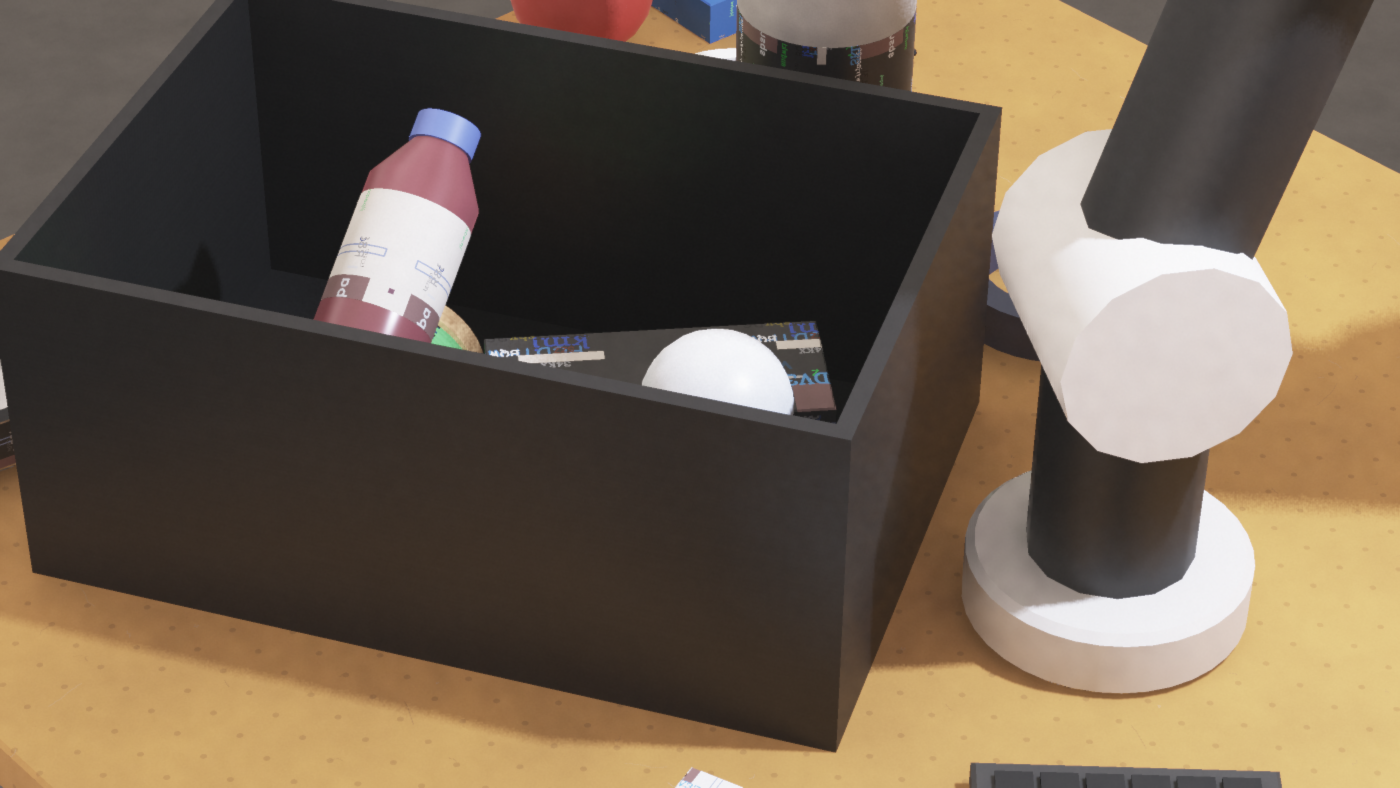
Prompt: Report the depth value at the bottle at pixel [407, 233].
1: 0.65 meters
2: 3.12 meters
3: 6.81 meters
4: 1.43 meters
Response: 4

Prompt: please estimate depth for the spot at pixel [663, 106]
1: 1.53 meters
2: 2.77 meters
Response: 1

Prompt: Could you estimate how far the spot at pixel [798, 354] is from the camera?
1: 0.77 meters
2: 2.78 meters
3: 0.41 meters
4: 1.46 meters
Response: 4

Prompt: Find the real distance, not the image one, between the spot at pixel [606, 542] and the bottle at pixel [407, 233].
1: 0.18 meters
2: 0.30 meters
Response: 1

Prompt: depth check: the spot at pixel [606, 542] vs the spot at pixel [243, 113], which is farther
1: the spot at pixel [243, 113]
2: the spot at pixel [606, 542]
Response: 1

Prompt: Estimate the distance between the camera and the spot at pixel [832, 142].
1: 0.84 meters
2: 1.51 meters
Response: 2

